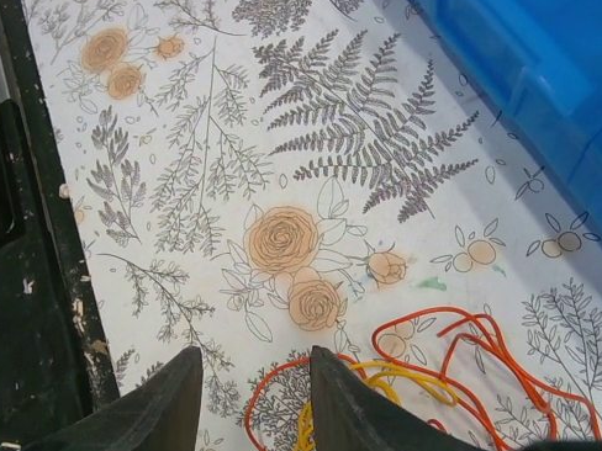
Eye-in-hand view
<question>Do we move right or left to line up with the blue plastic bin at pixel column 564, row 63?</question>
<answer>right</answer>
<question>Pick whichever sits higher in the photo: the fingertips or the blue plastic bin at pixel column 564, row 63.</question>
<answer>the blue plastic bin at pixel column 564, row 63</answer>
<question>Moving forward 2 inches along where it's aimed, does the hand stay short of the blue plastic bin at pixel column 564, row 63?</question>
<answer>yes</answer>
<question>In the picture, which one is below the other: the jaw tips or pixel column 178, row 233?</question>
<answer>the jaw tips</answer>
